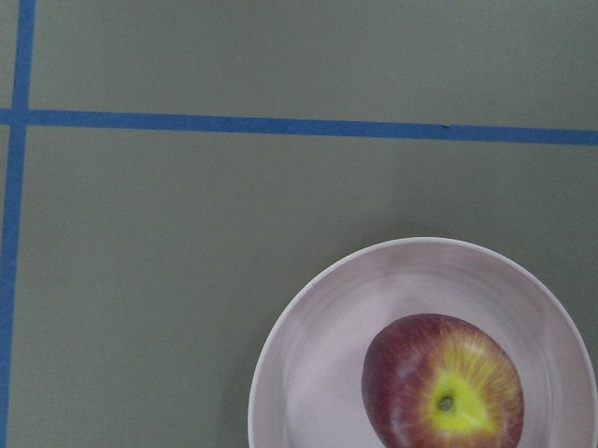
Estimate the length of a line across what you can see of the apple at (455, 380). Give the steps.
Physical size ≈ 7.7 cm
Edges: (362, 380), (519, 380)
Size in pixels = 519 - 362 = 157 px
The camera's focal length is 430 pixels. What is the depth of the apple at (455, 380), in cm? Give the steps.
Distance = focal length * physical size / size in pixels = 430 * 7.7 / 157 = 21.1 cm
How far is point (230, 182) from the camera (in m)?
0.272
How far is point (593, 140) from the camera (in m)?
0.286
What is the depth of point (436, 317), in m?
0.221
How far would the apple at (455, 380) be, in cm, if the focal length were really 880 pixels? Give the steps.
Distance = focal length * physical size / size in pixels = 880 * 7.7 / 157 = 43.2 cm
